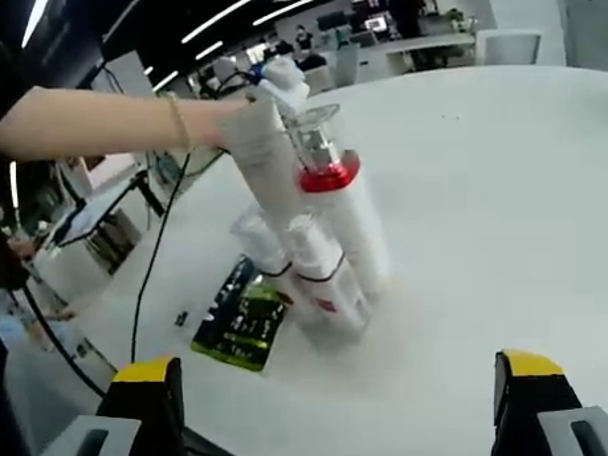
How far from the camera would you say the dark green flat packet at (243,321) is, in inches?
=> About 11.3 inches.
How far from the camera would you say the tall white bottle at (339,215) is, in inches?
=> About 7.5 inches.
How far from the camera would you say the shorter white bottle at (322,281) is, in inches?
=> About 7.1 inches.
